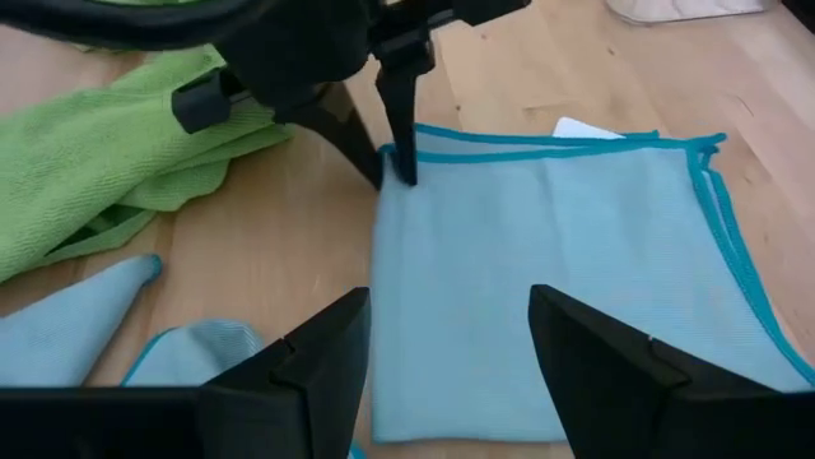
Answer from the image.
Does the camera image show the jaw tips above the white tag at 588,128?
no
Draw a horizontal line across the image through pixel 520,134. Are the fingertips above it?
no
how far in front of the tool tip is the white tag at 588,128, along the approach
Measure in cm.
19.4
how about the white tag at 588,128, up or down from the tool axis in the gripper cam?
up
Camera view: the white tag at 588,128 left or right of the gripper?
right
